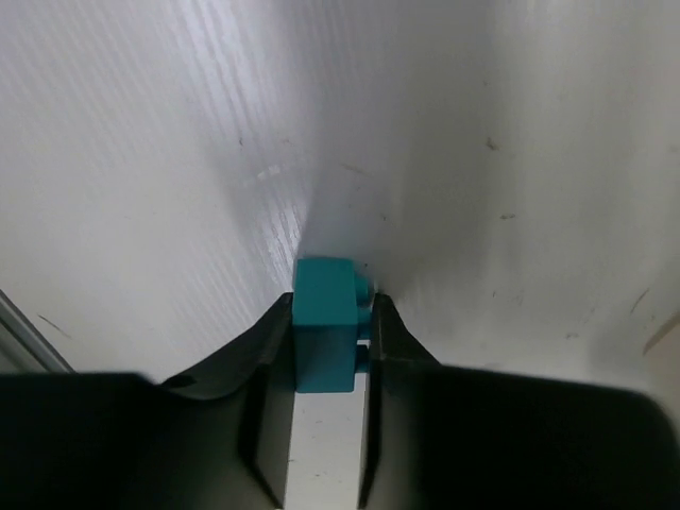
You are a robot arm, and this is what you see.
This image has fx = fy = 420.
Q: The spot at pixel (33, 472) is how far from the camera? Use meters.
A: 0.031 m
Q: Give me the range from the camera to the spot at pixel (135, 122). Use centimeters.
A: 12.3 cm
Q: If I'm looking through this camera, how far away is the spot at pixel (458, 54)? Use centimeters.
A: 10.1 cm
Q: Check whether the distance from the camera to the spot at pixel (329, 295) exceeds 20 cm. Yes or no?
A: no
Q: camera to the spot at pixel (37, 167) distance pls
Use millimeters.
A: 137 mm
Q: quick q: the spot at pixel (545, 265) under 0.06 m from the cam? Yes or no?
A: no
